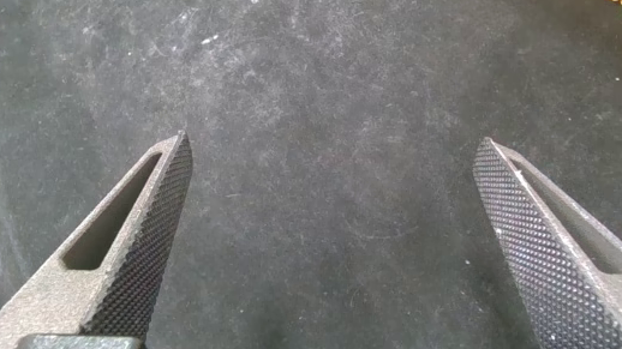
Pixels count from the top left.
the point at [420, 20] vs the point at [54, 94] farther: point at [54, 94]
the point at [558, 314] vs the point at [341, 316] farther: point at [341, 316]
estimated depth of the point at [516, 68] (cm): 18.3
